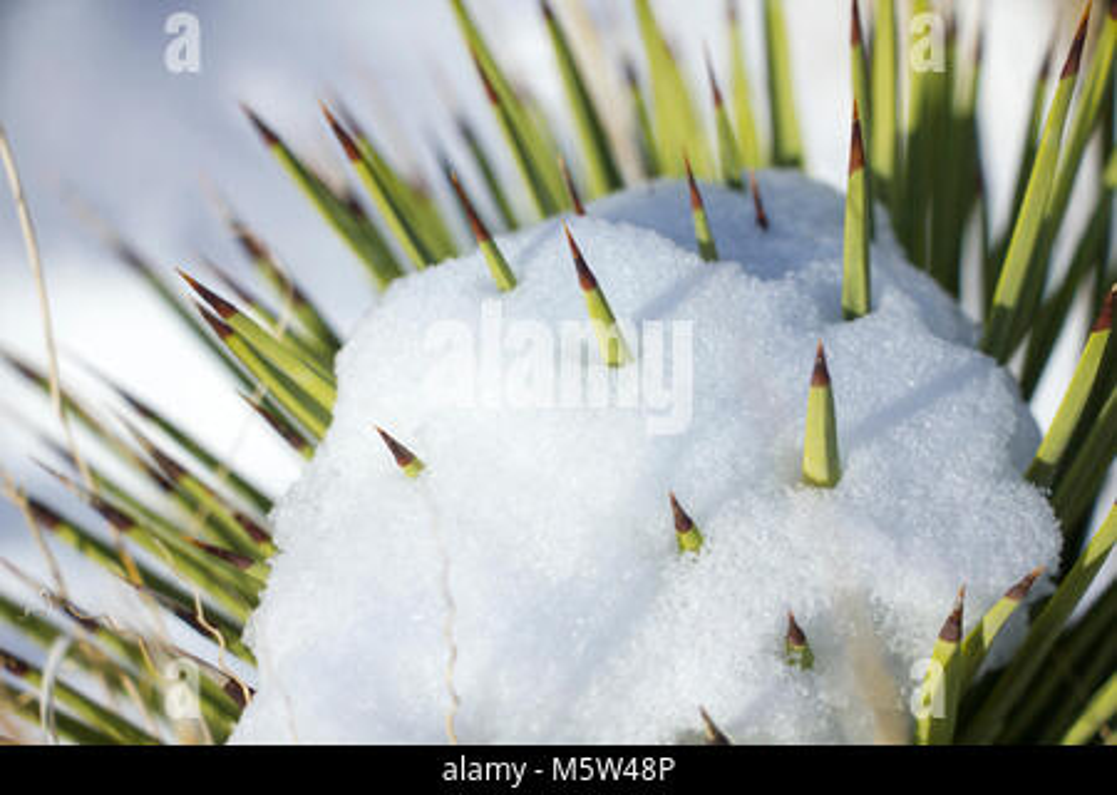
Prompt: quick q: point (x=971, y=448) under 500 mm from the cam? Answer yes or no.
Response: Yes.

Prompt: So how far away from us is the green spike at (x=1031, y=212) in this picture (millimeters)?
Response: 420 mm.

Prompt: Could you tell me how far apart the snow crust at (x=599, y=485) and the green spike at (x=1031, y=212) really are (millimeters)?
Response: 171 mm.

Prompt: State how much farther from the camera point (x=899, y=80) is than the snow crust at (x=599, y=485). (Unit: millimeters)
Response: 103 mm.

Prompt: Give me the range from the camera to point (x=706, y=634). (Unit: millimeters)
Response: 385 mm.

